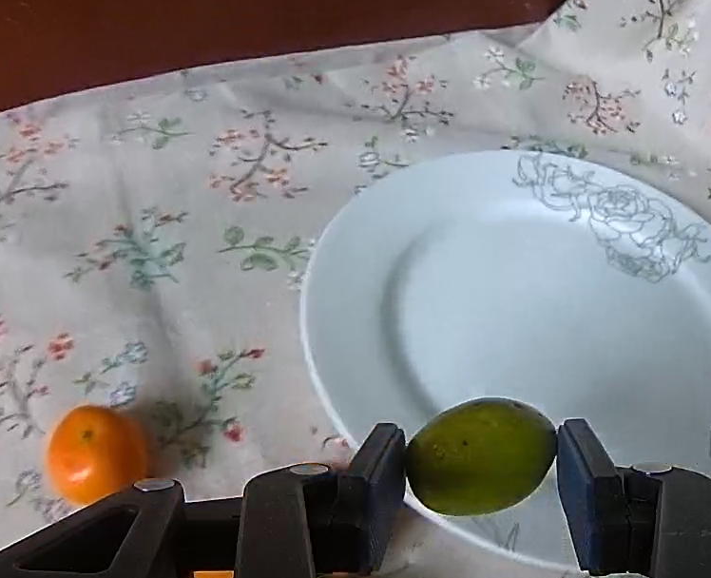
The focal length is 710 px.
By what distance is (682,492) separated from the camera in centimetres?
8.9

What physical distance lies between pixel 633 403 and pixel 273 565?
7.96 inches

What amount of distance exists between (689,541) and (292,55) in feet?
1.121

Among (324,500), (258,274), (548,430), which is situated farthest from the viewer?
(258,274)

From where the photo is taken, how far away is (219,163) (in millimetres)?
322

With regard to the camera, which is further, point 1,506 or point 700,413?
point 700,413

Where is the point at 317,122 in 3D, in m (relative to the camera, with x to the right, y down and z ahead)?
(-0.019, -0.080, 0.337)

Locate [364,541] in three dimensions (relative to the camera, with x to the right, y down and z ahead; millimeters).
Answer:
(0, 39, 106)

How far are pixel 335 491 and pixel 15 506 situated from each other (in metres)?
0.154

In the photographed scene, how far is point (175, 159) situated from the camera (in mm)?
320

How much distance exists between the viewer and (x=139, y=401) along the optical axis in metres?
0.239

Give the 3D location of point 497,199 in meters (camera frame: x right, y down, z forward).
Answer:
(0.063, -0.040, 0.313)

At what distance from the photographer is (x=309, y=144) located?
0.330m

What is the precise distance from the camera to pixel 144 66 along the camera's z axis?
34.3cm

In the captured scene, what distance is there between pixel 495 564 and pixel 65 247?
0.208 meters

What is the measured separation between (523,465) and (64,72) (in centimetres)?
29.7

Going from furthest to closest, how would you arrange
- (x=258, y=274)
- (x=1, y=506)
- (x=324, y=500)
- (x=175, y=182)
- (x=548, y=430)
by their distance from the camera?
(x=175, y=182) > (x=258, y=274) > (x=1, y=506) > (x=548, y=430) > (x=324, y=500)

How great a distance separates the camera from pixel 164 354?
0.834 ft

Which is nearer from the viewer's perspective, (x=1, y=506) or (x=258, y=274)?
(x=1, y=506)

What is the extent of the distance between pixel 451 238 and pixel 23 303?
0.592ft

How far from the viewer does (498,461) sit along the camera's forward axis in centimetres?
13.9

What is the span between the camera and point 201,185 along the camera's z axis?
315 millimetres

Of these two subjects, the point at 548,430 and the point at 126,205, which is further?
the point at 126,205
